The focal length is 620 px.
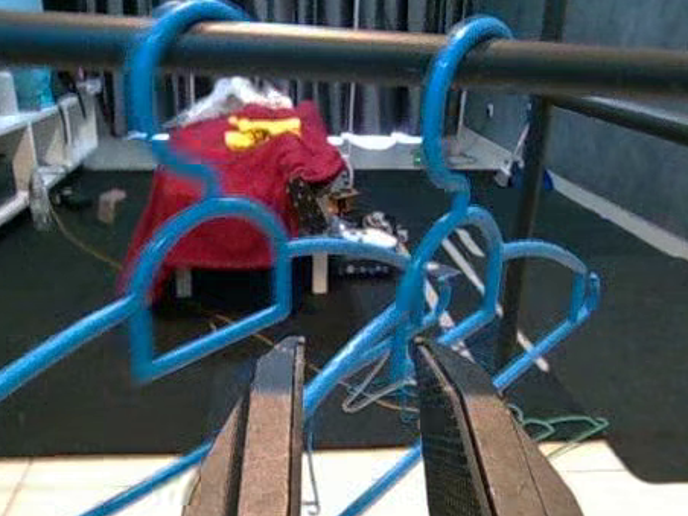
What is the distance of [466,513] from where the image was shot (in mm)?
76

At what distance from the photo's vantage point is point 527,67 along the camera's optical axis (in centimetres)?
20.4

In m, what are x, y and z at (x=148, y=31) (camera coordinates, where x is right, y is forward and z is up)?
(-0.057, 0.178, 0.067)

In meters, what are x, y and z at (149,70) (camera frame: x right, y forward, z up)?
(-0.056, 0.174, 0.054)

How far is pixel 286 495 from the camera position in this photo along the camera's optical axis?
0.231 ft

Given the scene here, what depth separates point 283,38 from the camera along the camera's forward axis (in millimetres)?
191

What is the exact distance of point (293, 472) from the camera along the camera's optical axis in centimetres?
7.3

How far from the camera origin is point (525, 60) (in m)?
0.204

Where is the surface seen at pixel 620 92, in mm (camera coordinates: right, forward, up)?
(92, 214, 55)

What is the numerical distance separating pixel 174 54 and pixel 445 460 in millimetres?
147

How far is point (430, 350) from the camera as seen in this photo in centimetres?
10.2

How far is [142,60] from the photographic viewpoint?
0.563 feet

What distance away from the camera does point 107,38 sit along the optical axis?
182mm
